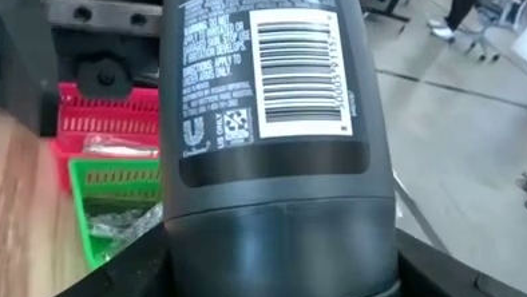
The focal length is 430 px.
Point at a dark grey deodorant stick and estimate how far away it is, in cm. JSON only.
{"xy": [265, 118], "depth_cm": 7.3}
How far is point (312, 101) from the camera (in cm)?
7.4
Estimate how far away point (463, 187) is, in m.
2.643
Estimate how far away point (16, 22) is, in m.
0.105
